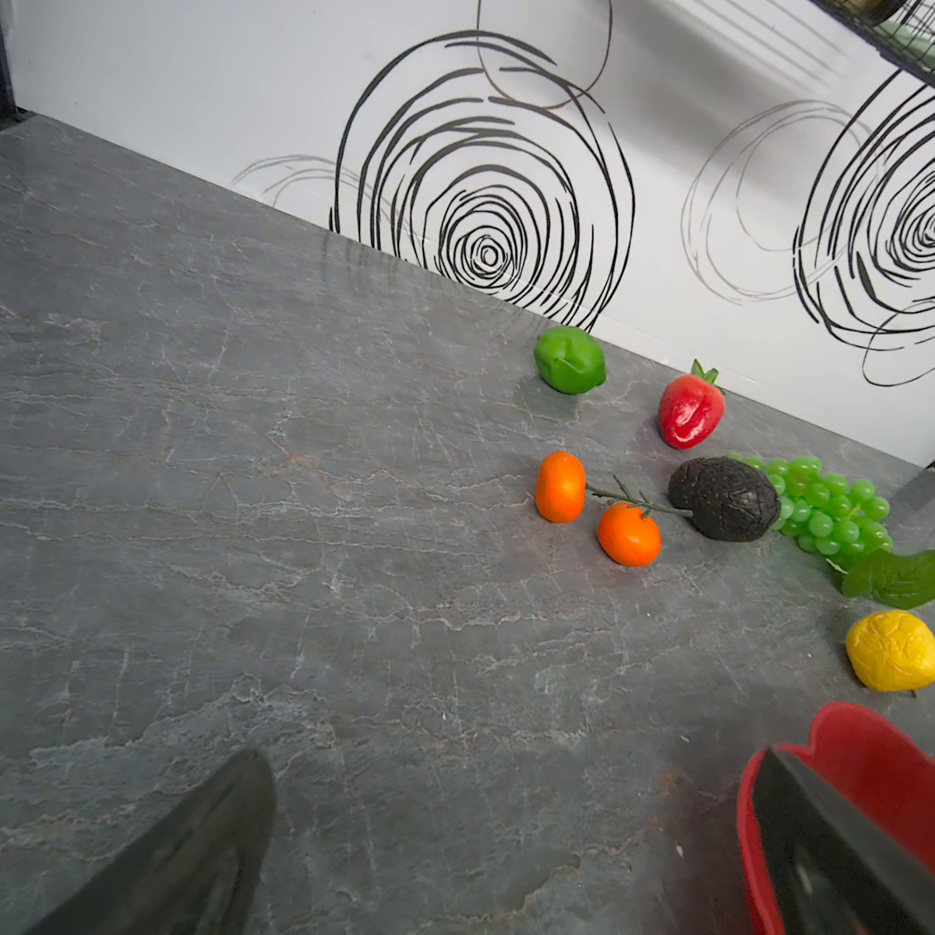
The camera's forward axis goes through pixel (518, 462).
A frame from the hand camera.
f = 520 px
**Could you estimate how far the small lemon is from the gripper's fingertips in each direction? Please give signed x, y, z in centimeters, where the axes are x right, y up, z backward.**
(25.9, -5.8, -26.5)

